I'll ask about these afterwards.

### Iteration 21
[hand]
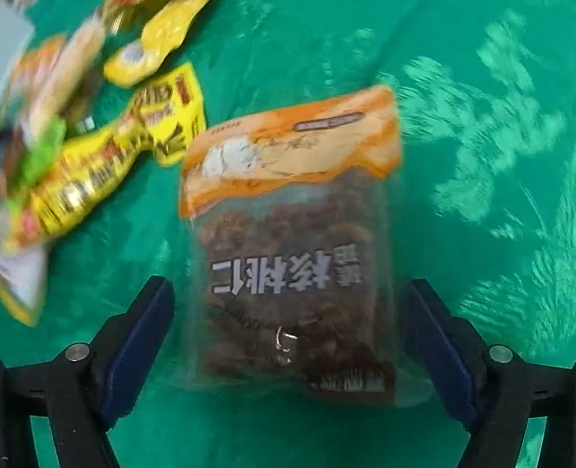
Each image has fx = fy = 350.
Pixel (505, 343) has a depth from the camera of 3.8 inches.
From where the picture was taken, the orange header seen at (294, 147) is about 5.1 inches away.
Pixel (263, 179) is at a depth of 5.1 inches.
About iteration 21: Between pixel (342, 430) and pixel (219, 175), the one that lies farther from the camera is pixel (219, 175).

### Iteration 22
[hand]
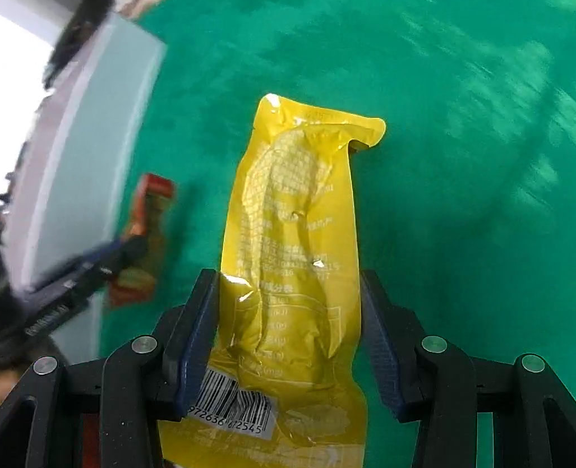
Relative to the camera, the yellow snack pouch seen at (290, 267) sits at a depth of 4.5 inches.
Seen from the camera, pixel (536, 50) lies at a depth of 5.5 inches.
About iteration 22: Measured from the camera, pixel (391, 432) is 5.9 inches away.
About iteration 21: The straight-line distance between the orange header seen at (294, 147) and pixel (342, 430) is 4.2 inches.
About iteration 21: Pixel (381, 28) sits 5.6 inches from the camera.
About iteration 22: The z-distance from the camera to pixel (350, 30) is 9.1 inches.
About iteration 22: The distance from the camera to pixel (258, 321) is 4.2 inches.
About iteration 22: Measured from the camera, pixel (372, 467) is 5.9 inches away.
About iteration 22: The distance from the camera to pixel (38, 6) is 45.8 inches.
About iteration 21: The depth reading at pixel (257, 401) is 4.7 inches.
